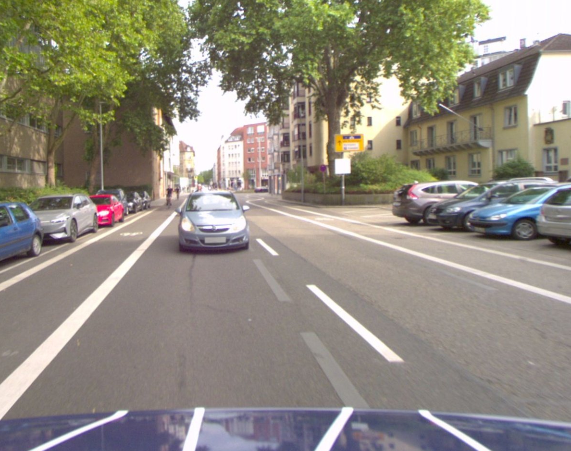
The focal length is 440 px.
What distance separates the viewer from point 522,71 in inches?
1408

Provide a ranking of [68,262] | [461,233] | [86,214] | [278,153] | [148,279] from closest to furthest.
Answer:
1. [148,279]
2. [68,262]
3. [86,214]
4. [461,233]
5. [278,153]

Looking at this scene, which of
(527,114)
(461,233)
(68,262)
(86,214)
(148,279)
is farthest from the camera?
(527,114)

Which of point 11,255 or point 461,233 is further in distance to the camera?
point 461,233

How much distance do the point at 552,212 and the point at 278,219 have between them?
37.3 feet

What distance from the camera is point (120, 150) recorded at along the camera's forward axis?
139 ft

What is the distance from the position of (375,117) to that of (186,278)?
46.4 metres

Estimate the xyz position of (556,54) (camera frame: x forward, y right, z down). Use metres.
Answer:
(34.60, 18.62, -12.30)

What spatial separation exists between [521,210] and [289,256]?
6589mm

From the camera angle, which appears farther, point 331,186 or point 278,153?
point 278,153

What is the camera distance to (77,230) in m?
12.9

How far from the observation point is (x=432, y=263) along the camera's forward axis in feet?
32.2

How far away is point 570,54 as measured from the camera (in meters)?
34.8

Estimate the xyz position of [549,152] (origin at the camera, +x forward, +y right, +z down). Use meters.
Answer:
(34.31, 17.69, -5.29)

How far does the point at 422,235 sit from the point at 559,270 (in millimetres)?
5827

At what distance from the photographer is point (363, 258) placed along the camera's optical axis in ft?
33.8

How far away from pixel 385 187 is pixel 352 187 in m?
2.39

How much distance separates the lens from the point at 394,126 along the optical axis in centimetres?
5171

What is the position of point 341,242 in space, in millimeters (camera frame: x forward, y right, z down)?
(12956, 1409, 446)

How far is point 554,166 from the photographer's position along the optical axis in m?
33.9

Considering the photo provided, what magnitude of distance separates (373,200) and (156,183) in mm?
27918

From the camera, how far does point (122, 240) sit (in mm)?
13780
